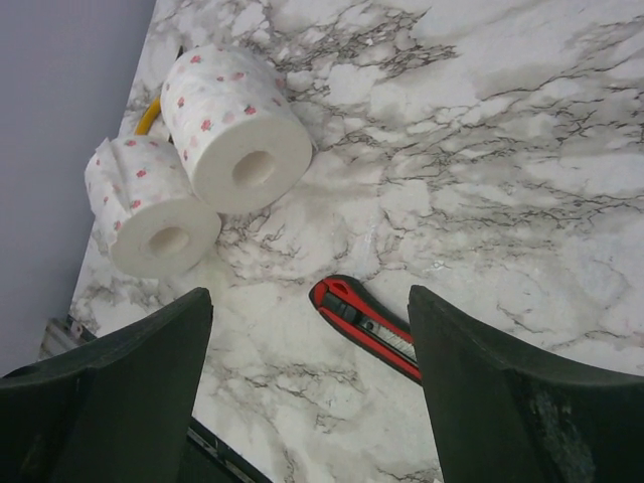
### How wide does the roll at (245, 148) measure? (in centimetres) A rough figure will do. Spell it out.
Ten centimetres

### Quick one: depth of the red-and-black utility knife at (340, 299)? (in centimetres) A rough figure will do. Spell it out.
Thirty-one centimetres

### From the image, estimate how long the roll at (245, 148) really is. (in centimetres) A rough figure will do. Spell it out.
Fifteen centimetres

